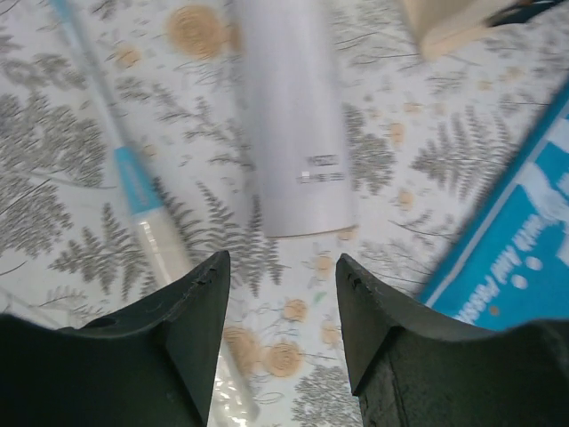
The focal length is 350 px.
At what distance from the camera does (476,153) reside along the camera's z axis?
12.82 inches

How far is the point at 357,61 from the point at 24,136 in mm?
251

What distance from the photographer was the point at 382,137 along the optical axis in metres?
0.296

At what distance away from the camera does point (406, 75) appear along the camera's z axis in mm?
303

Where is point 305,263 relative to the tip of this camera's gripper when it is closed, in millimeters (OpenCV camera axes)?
(17, 18, 126)

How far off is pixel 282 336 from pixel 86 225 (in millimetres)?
162

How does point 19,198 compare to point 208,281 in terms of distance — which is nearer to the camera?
point 208,281

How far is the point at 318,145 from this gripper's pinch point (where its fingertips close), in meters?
0.089

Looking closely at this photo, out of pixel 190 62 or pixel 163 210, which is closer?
pixel 163 210

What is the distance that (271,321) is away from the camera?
0.268m

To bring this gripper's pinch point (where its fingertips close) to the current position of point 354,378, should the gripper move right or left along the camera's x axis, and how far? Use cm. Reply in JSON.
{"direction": "right", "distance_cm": 2.4}

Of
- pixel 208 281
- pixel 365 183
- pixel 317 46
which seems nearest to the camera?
pixel 208 281

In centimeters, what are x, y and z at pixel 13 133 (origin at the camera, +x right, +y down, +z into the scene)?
(-17.3, -5.3, 21.8)

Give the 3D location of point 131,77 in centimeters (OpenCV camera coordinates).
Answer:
(-10.7, -9.6, 23.8)

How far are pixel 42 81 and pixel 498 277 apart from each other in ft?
1.255

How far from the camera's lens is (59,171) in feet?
0.740

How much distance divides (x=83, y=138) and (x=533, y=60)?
1.369 feet

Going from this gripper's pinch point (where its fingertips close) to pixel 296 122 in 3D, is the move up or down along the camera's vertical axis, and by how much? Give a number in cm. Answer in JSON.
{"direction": "up", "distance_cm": 7.6}

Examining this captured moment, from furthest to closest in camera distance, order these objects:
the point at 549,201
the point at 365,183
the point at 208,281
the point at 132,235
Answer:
the point at 549,201
the point at 365,183
the point at 132,235
the point at 208,281

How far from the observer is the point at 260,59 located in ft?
0.696

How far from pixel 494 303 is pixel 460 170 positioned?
0.122 meters

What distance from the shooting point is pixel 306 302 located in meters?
0.276

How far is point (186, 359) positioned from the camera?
0.086 meters

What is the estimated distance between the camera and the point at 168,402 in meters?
0.074

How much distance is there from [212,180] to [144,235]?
2.47 inches

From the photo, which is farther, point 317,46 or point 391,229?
point 391,229

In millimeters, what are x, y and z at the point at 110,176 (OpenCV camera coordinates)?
(-119, -27, 234)
